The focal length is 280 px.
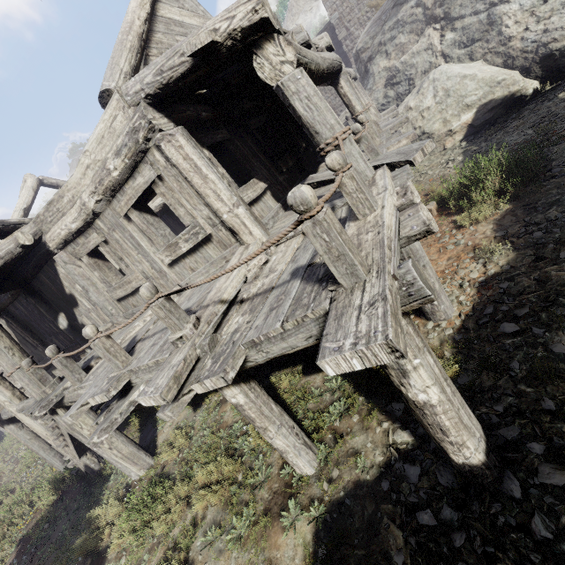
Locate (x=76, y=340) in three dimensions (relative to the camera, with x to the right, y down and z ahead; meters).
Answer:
(-6.23, 1.75, 8.54)

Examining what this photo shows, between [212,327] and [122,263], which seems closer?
[212,327]

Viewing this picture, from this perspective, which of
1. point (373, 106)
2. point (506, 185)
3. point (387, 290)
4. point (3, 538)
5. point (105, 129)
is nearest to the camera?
point (387, 290)

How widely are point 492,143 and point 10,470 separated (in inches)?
905

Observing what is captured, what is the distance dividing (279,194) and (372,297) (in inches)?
208

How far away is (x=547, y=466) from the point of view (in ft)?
8.48

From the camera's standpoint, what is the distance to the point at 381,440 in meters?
3.74

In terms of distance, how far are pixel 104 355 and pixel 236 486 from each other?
2.96 metres

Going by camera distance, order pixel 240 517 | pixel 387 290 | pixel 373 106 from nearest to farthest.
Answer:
pixel 387 290, pixel 240 517, pixel 373 106

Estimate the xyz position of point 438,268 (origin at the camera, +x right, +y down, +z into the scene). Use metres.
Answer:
(3.06, -0.27, 5.54)

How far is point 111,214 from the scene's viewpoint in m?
5.66

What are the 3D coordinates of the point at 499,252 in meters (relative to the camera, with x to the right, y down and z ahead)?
(3.67, -0.50, 4.79)

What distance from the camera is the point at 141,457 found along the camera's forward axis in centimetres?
649

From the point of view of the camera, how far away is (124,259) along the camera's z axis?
20.7ft

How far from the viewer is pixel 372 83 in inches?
527

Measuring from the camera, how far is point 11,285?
7.27m

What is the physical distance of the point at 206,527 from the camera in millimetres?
4438

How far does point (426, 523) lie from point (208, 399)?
564cm

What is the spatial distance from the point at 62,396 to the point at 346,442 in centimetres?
503

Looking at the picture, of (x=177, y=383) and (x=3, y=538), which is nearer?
(x=177, y=383)

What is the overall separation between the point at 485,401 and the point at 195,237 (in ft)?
16.0

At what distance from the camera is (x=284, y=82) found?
11.6ft
